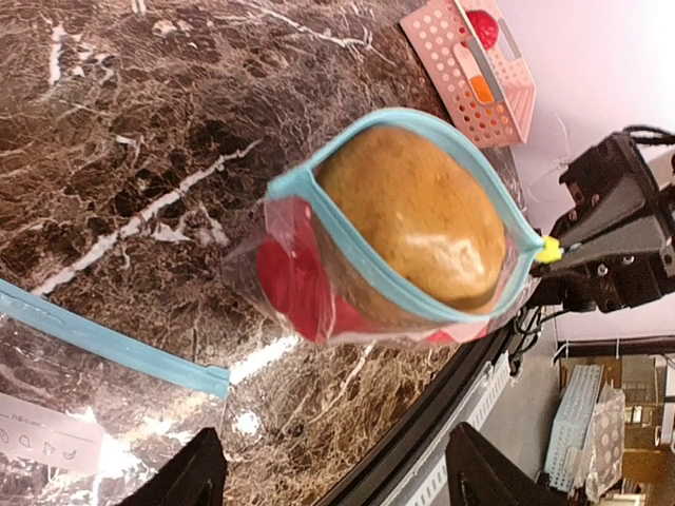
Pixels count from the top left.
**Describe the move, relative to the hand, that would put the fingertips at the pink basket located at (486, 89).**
Shift 18cm to the right, 12cm up and 35cm forward.

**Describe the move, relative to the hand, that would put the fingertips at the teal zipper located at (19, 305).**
Shift 14cm to the left, 2cm up and 3cm forward.

